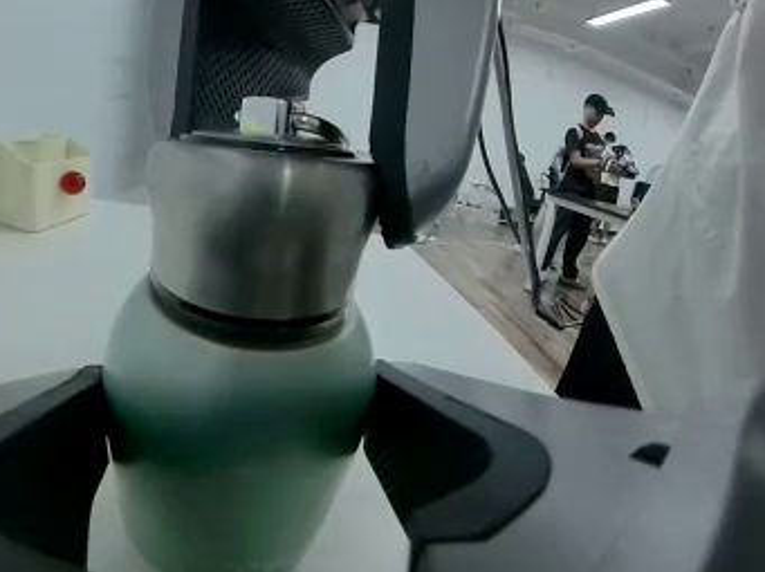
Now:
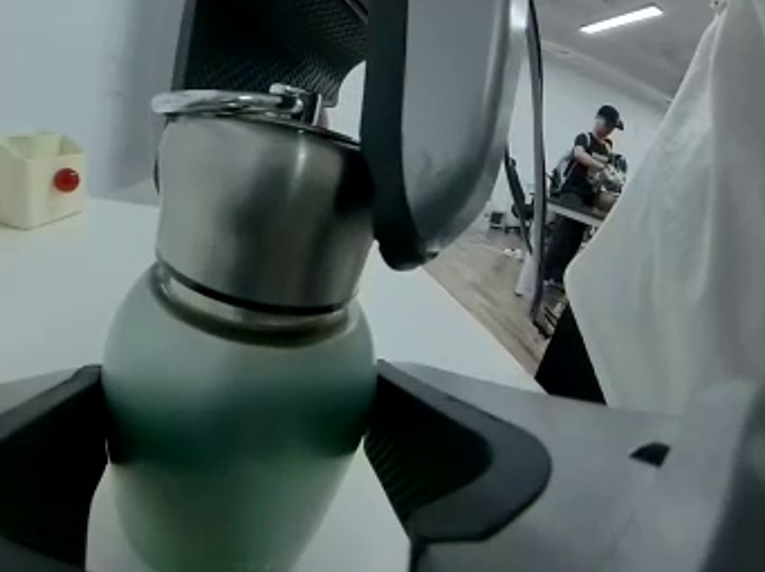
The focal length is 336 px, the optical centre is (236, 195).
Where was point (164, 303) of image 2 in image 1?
[162, 308]
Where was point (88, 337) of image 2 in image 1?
[92, 336]
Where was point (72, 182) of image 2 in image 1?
[79, 185]
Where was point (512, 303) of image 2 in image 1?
[521, 299]
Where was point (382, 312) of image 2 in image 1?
[382, 312]
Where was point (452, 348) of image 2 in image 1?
[457, 346]
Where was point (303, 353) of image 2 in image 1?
[301, 356]
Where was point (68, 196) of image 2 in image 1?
[74, 198]
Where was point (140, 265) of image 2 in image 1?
[139, 270]
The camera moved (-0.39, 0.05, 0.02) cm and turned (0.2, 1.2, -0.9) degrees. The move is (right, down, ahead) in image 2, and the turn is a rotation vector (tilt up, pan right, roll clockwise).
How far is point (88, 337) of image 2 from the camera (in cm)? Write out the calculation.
Same point in image 1: (92, 336)
Lens distortion: too large to triangulate
Depth by eye ≈ 20.6 cm
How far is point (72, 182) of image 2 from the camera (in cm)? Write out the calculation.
Same point in image 1: (79, 185)
Lens distortion: too large to triangulate
Depth by eye ≈ 41.9 cm
